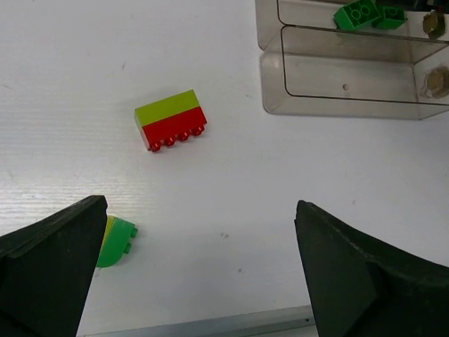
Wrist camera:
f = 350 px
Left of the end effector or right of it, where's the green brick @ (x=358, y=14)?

right

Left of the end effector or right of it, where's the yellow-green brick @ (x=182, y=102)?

left

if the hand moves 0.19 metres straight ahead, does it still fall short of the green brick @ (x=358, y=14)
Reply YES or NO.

YES

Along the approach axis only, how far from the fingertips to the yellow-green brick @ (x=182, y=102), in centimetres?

19.2 centimetres

